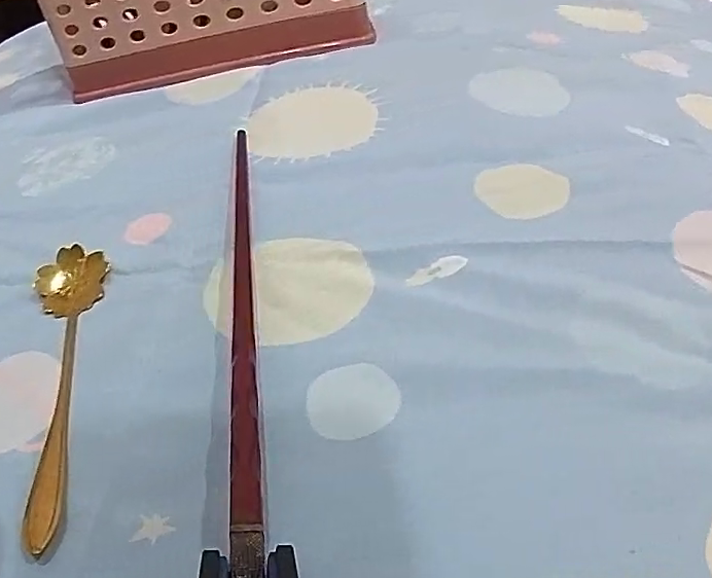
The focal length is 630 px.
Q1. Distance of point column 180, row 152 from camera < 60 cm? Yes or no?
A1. yes

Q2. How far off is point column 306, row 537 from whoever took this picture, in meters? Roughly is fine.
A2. Roughly 0.14 m.

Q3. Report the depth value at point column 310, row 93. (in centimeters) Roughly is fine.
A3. Looks like 30 cm.

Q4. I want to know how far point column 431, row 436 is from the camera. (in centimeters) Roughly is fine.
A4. It's 15 cm away.

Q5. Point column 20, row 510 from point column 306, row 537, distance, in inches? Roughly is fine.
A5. Roughly 3 in in a straight line.

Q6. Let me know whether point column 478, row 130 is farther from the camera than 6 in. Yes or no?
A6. yes

